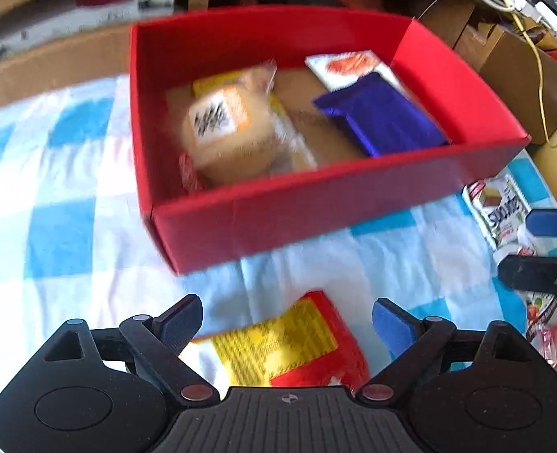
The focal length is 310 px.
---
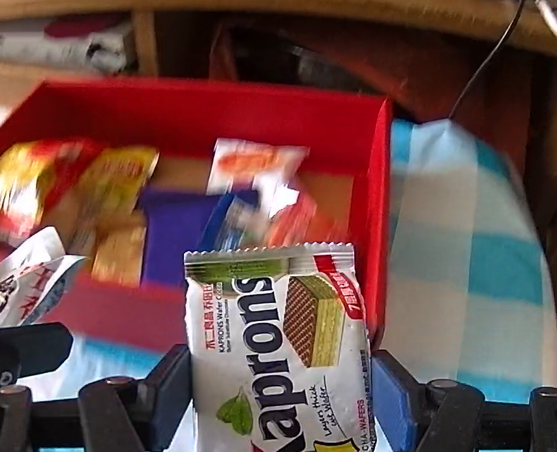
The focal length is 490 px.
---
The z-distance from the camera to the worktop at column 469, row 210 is 335 millimetres.
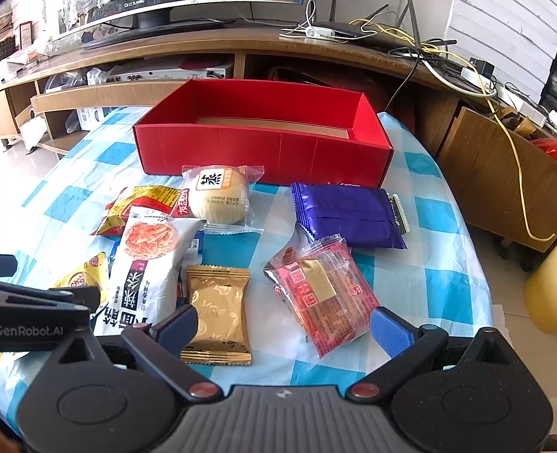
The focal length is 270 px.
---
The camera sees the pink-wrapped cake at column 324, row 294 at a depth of 184 millimetres.
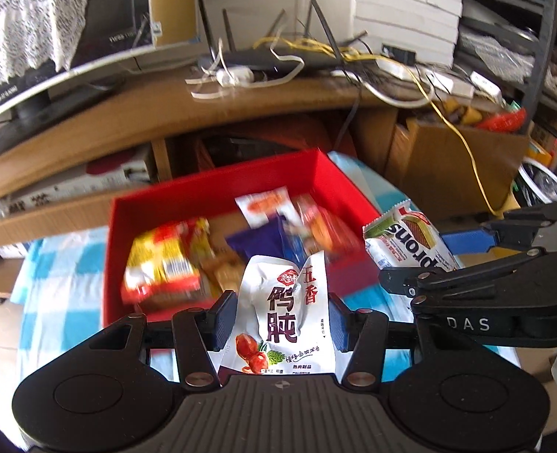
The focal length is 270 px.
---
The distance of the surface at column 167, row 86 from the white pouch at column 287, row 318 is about 479 millimetres.
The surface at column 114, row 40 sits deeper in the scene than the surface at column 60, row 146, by 62 millimetres.
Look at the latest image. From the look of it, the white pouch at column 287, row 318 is 139 millimetres from the camera.
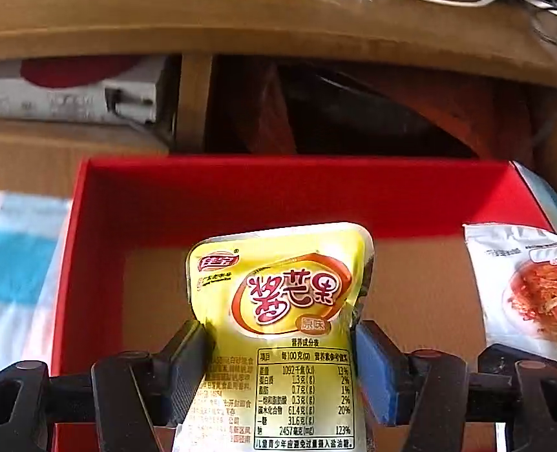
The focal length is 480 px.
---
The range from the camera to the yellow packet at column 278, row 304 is 141 millimetres.
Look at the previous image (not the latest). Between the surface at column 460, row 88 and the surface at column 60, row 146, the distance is 793 millimetres.
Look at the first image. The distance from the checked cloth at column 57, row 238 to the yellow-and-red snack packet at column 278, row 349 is 152 millimetres.
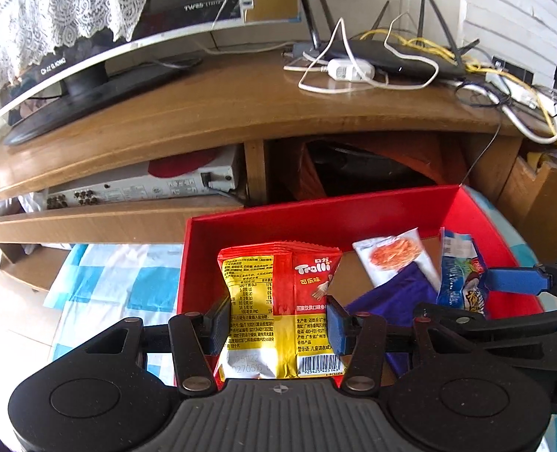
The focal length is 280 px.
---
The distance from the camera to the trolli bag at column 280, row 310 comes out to 133 millimetres.
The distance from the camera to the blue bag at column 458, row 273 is 145 millimetres.
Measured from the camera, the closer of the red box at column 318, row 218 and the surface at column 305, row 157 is the red box at column 318, row 218.
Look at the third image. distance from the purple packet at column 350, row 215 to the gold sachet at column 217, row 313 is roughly 140 millimetres
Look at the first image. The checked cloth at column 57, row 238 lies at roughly 159 millimetres from the camera.
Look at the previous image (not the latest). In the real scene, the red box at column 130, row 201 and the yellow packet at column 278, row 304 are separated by 163 millimetres, point to point.
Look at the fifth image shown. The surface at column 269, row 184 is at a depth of 283 millimetres.
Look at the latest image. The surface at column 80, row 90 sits 436 millimetres from the camera.
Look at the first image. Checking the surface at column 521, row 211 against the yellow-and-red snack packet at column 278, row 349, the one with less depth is the yellow-and-red snack packet at column 278, row 349.
